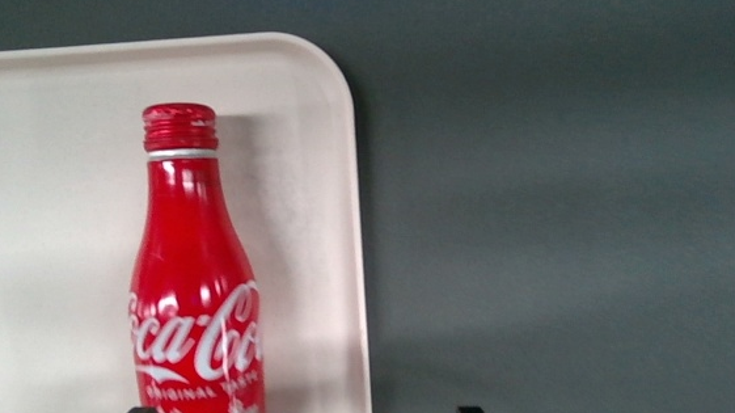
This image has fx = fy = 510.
Q1. As seen in the frame, should the tray @ (29, 173) be carried up or down to reach the bottle? Answer in JSON.
A1. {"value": "down"}

Q2. Express, in the camera's frame, the shift needed to bring the red cap @ (174, 125) to the location of the tray @ (29, 173): left/right, up/down, forward/back. Measure in inches. Positive means right and up and forward. Answer in JSON.
A2. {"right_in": -3.3, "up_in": -0.5, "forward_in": 1.8}

Q3. To get to the tray @ (29, 173), must the bottle move right or left in the picture? Answer in JSON.
A3. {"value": "left"}

Q4. So the gripper opens to 2 in. Is the red cap @ (174, 125) too wide for it? Answer in JSON.
A4. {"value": false}

